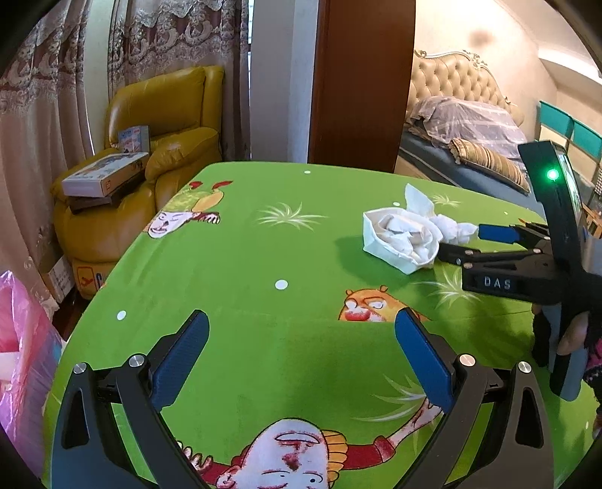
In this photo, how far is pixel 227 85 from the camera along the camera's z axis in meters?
1.178

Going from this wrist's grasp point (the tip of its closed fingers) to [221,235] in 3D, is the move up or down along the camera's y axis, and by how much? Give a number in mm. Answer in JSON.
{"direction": "up", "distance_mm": 48}

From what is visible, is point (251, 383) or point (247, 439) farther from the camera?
point (251, 383)

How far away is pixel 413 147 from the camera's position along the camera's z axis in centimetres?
134.8

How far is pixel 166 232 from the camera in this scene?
0.764 ft

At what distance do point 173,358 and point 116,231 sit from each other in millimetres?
912

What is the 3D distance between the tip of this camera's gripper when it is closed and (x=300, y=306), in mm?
41

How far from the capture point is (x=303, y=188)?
319 mm

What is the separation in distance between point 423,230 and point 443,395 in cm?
16.6

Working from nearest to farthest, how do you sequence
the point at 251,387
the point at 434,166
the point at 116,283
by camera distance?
1. the point at 251,387
2. the point at 116,283
3. the point at 434,166

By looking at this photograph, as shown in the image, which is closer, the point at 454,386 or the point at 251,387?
the point at 454,386

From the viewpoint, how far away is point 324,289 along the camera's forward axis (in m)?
0.183

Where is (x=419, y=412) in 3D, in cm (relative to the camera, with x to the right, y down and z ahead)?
(7.3, 10.4, 10.5)

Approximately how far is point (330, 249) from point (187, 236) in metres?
0.152

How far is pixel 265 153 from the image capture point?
1401mm

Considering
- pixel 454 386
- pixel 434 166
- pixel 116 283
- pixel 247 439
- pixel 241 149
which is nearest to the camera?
pixel 454 386

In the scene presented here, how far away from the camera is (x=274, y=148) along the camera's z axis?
1380 millimetres

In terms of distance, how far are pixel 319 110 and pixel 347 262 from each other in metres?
0.503

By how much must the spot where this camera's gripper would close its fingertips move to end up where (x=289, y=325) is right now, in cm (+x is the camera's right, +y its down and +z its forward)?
(-1.0, 1.9, 2.7)

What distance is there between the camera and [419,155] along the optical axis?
1299 mm

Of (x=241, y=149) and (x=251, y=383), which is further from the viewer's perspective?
(x=241, y=149)

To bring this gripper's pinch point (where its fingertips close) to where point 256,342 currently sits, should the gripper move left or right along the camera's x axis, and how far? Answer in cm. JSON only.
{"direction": "left", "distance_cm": 3.2}

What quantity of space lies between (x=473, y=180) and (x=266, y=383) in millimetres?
1235

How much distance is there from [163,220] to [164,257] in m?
0.074

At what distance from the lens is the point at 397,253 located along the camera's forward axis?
18.9 centimetres

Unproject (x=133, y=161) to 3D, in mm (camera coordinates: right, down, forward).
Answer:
(-765, -393, 782)

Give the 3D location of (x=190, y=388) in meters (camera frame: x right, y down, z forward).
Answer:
(-0.071, 0.089, 0.114)
